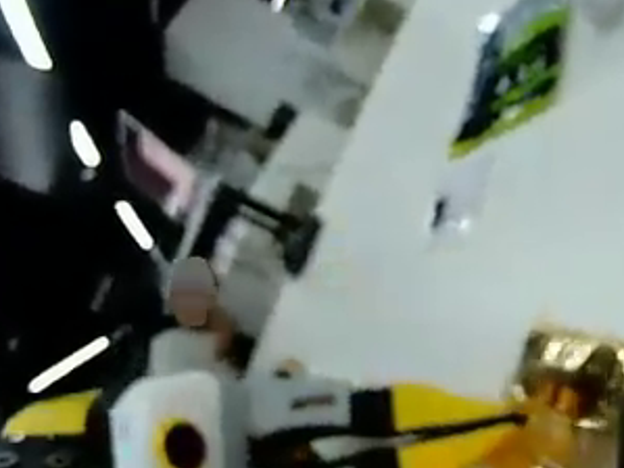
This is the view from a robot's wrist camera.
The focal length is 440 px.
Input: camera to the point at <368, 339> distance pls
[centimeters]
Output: 42.1 centimeters
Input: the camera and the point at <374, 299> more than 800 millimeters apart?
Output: No
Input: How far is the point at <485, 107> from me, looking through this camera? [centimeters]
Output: 39.9 centimeters
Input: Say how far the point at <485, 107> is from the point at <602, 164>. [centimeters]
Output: 19.9 centimeters
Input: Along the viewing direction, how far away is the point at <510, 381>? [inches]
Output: 8.5 inches
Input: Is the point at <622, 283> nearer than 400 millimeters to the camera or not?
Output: Yes
